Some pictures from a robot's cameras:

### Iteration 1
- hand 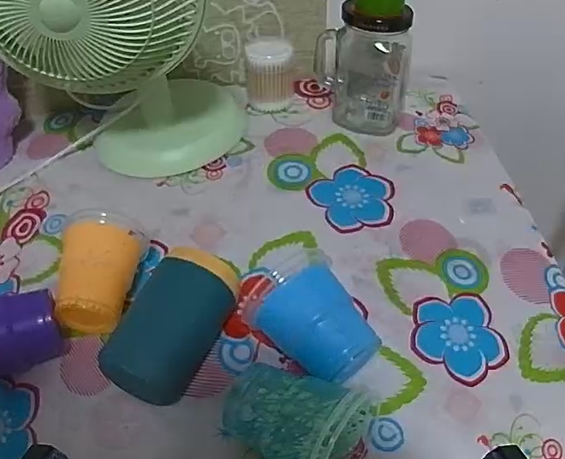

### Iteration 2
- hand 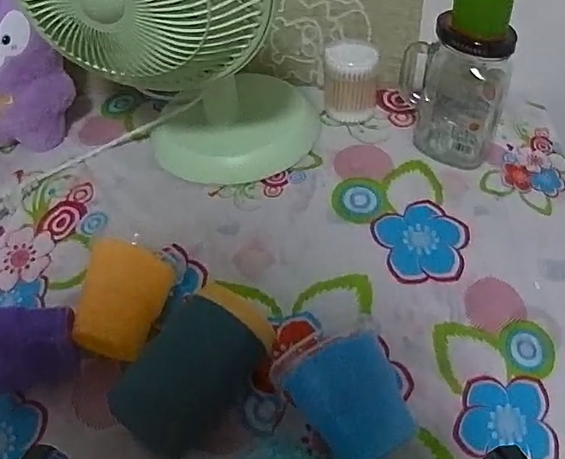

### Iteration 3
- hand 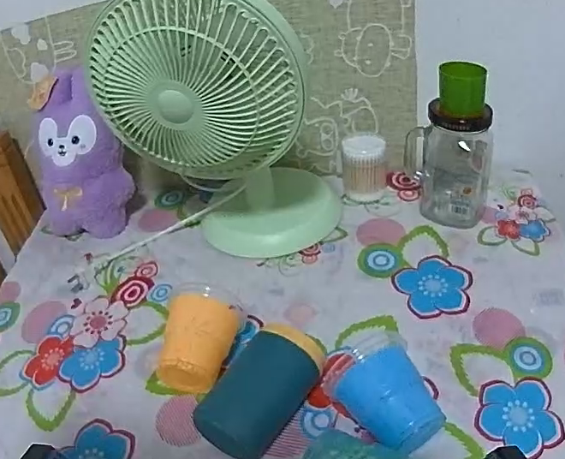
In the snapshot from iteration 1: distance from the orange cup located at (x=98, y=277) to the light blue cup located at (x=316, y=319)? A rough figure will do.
Around 168 mm.
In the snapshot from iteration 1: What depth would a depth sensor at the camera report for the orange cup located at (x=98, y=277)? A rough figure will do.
Around 382 mm.
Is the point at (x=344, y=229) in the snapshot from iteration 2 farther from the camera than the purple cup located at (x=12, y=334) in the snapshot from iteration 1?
Yes.
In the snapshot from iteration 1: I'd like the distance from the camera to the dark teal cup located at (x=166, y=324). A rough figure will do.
Around 351 mm.
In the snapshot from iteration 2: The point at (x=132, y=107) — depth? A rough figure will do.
Around 596 mm.
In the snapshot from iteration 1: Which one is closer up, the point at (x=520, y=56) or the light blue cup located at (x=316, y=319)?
The light blue cup located at (x=316, y=319).
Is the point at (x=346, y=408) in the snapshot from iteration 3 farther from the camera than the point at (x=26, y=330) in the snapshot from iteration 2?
Yes.
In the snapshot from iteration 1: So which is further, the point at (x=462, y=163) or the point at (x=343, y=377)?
The point at (x=462, y=163).
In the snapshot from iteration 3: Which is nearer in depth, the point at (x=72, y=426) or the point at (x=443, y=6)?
The point at (x=72, y=426).
